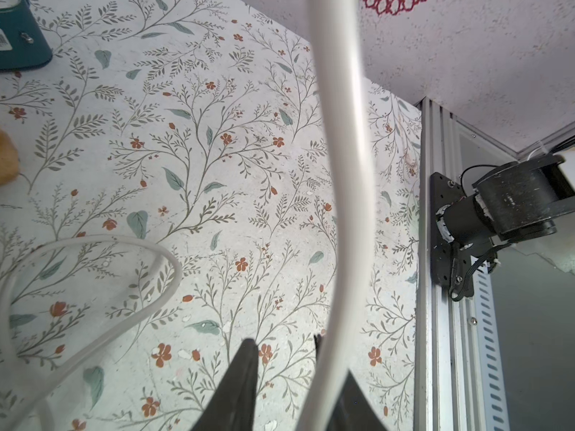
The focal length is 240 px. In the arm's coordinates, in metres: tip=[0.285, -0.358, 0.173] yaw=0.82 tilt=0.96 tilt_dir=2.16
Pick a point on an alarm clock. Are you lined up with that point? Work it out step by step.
Alarm clock: pixel (7, 43)
Going straight down, the gripper lands at: (294, 349)
Gap right in the image ≈ -0.260 m
Gap up in the image ≈ 0.255 m
Image right, in the arm's axes = (cos(yaw), sin(yaw)) = (cos(0.82), sin(0.82)) = (0.682, 0.731)
Image up, in the arm's axes = (-sin(yaw), cos(yaw)) = (-0.731, 0.682)
Move = gap right × image right + gap up × image up = -0.260 × (0.682, 0.731) + 0.255 × (-0.731, 0.682) = (-0.364, -0.016) m
New position = tip + move = (0.285, -0.358) + (-0.364, -0.016) = (-0.079, -0.374) m
Distance to move = √((-0.364)² + (-0.016)²) = 0.364 m
Lined up (within 0.02 m)? 0.364 ≥ 0.02, so no
